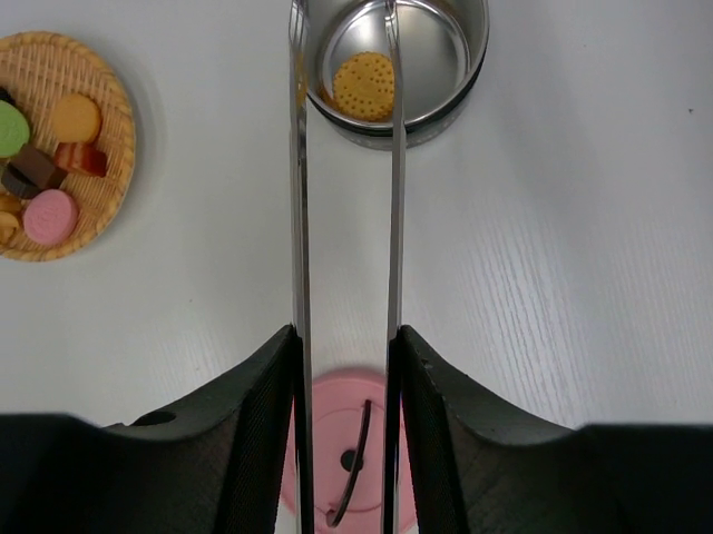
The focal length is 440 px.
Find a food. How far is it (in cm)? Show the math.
Location: (362, 83)
Edges: (333, 87), (393, 87)
Size in the image = 393 - 333 = 60 px
Real size ~ 4.2 cm
Depth = focal length * real size / size in the image = 440 * 4.2 / 60 = 30.8 cm
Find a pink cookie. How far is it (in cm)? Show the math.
Location: (50, 216)
Edges: (37, 243), (63, 192)
Size in the image = sqrt((63 - 37)**2 + (243 - 192)**2) = 57 px
Real size ~ 4.4 cm
Depth = focal length * real size / size in the image = 440 * 4.4 / 57 = 34.0 cm
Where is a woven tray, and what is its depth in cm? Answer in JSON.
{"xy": [46, 66], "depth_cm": 33.7}
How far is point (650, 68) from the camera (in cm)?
28.9
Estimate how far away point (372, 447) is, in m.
0.311
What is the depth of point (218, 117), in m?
0.334
